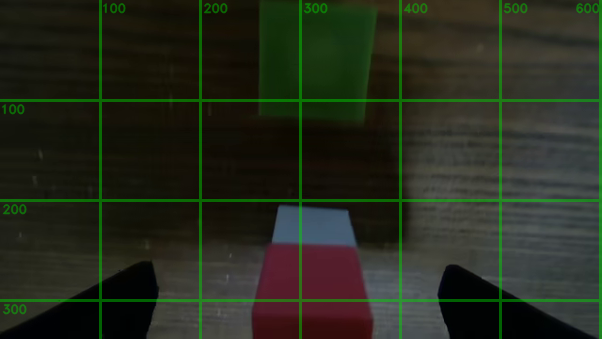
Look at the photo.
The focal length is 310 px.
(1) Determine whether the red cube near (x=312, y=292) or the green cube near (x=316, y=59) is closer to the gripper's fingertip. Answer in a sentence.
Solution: The red cube — that one's closer.
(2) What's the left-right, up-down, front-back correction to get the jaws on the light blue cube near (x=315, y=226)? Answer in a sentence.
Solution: Travel 0.6 cm right, 1.4 cm up and 1.1 cm forward.
